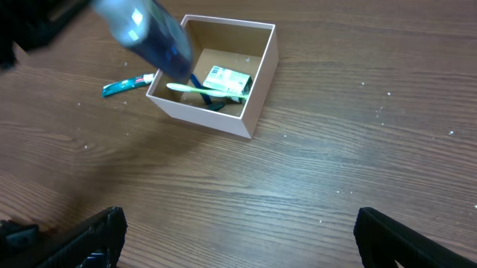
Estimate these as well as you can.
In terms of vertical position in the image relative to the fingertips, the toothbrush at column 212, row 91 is further up.
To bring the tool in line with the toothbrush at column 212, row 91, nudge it left.
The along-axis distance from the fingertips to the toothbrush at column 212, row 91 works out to 15.5 in.
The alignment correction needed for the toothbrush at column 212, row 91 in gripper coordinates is 1.9 in left and 2.1 in down.
